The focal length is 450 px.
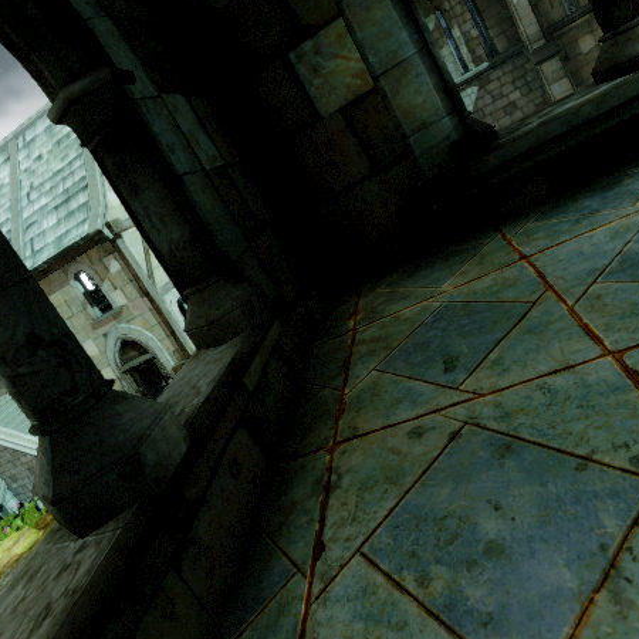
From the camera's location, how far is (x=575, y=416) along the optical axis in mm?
1209

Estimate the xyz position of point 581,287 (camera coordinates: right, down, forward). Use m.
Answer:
(0.92, -0.13, 1.68)

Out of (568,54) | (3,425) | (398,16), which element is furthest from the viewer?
(3,425)

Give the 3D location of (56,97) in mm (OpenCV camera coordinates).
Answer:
(-1031, -869, 1606)

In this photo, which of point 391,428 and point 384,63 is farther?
point 384,63

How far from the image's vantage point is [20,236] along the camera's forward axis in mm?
16677

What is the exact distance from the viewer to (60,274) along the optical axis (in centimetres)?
1624

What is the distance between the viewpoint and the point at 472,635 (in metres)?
0.91

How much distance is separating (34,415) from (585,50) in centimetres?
1924

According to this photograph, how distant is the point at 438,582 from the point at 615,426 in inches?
21.0

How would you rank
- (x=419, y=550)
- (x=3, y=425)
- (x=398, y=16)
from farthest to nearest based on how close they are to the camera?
(x=3, y=425)
(x=398, y=16)
(x=419, y=550)

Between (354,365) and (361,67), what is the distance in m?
1.68

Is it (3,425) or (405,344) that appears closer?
(405,344)

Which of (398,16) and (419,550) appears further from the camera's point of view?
(398,16)

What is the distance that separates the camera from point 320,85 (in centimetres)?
252

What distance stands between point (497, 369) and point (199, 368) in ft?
3.53

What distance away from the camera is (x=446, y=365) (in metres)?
1.68

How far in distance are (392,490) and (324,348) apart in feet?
3.70

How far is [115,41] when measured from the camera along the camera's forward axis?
1776 millimetres

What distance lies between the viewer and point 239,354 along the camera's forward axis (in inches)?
67.5

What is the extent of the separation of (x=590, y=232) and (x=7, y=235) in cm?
2081

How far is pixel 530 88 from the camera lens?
51.2 feet

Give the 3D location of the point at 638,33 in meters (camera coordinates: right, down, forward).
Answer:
(1.60, -1.46, 2.27)
